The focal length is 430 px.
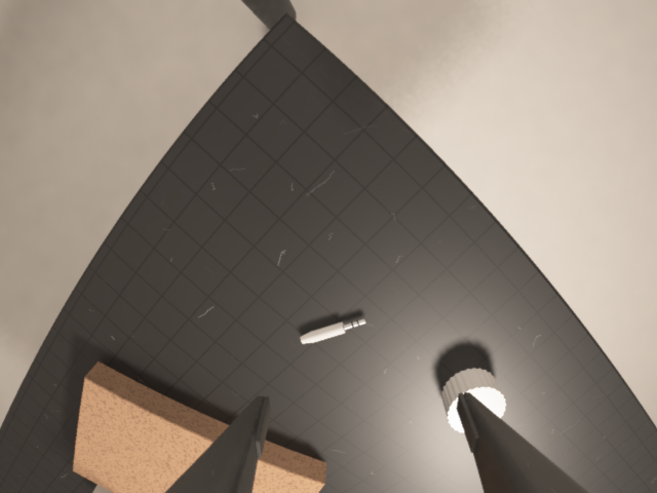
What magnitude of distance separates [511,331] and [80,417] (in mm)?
312

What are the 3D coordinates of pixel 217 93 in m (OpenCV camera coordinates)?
(-0.061, -0.083, 0.222)

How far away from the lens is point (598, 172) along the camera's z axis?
1.133 metres

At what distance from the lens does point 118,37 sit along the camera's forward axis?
1.070m

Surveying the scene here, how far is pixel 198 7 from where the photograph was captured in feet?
3.424

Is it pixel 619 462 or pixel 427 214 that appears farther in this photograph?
pixel 619 462

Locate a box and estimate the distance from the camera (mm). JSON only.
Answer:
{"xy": [163, 441], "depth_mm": 270}

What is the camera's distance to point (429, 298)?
9.96 inches

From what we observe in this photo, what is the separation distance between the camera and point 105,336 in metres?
0.272

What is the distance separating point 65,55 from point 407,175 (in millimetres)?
1334

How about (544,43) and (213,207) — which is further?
(544,43)

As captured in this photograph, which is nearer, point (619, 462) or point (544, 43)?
point (619, 462)

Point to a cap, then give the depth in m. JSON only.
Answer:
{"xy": [475, 385], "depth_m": 0.249}

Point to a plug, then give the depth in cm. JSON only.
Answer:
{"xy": [330, 331], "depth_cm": 25.5}

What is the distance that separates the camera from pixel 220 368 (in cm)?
27.4

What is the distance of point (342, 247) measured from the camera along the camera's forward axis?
0.805 ft

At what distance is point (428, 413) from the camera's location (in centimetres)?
27.9

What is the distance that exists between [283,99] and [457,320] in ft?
0.544

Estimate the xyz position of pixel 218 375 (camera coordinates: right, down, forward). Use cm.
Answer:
(-7.4, 8.7, 27.6)

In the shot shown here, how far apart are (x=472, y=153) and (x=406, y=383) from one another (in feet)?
3.277
